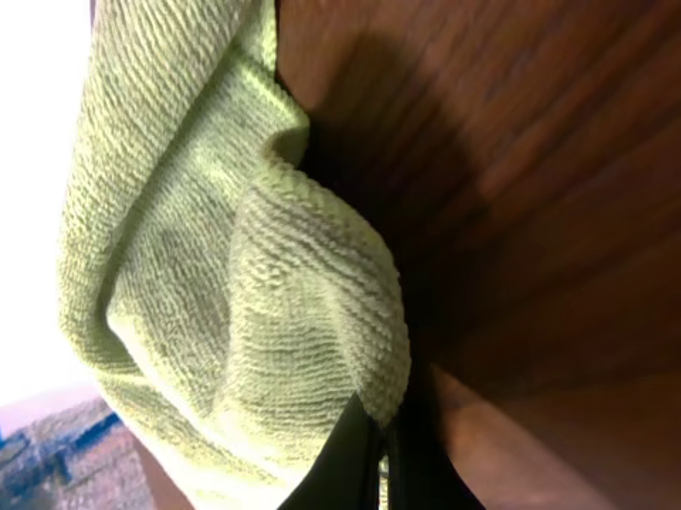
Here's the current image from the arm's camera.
Compared with point 524,60, is point 68,455 closer to the camera? (yes/no)
Answer: No
Find the distance between point 654,121 and the camera.
Answer: 54 millimeters
Say which is nearer to the lens: point 166,26 or point 498,163.
Answer: Point 498,163
Along the viewing direction, how far away is point 630,247?
Answer: 61 millimeters
depth of point 376,340
Answer: 88 millimeters
